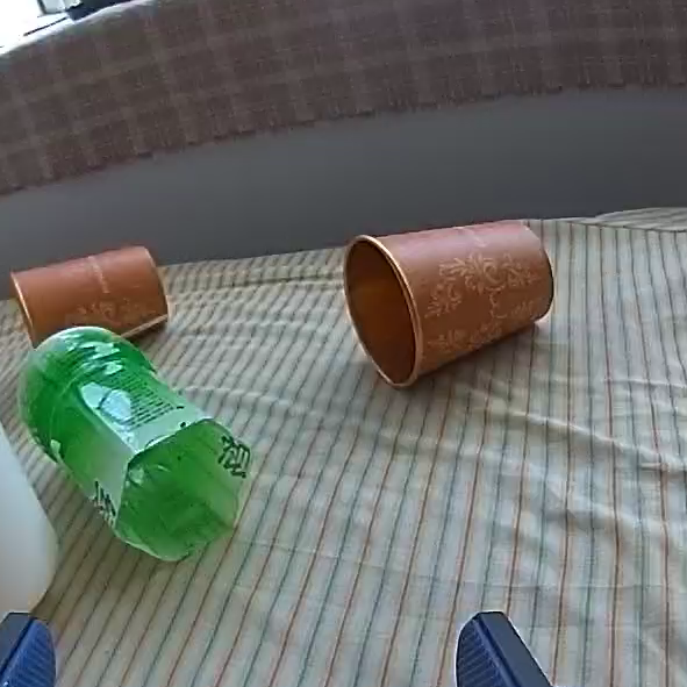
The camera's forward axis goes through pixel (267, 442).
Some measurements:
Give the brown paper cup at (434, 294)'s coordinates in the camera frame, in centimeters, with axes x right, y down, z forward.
(7.5, -6.1, 29.3)
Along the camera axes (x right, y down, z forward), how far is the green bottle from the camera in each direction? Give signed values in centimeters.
(-3.8, 0.7, 25.8)
